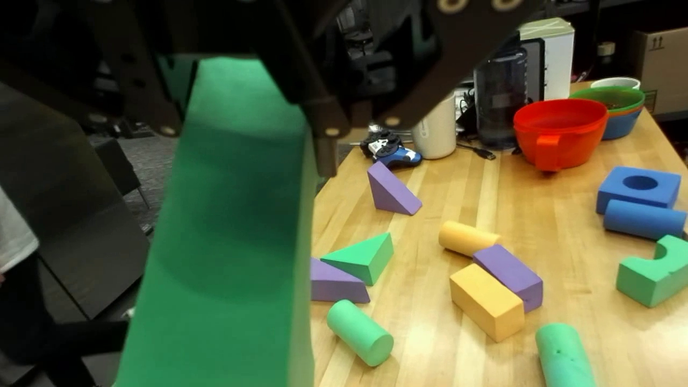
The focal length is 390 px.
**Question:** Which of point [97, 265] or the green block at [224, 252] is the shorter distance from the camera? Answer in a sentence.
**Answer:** Looking at point [97, 265] and the green block at [224, 252], the camera sits closer to the green block at [224, 252].

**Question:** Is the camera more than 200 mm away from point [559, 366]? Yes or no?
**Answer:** yes

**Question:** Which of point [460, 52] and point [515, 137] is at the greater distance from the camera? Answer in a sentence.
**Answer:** Of point [460, 52] and point [515, 137], the more distant from the viewpoint is point [515, 137].

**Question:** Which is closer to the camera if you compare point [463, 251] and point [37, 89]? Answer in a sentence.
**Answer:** Measured from the camera, the closer of point [463, 251] and point [37, 89] is point [37, 89].

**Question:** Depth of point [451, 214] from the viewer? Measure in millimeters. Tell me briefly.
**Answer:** The distance between the lens and point [451, 214] is 624 mm.

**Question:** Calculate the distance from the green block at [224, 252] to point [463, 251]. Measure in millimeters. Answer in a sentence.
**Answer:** distance from the green block at [224, 252] to point [463, 251] is roughly 459 mm

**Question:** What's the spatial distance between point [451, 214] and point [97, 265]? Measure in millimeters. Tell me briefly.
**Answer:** Point [451, 214] and point [97, 265] are 2298 mm apart.

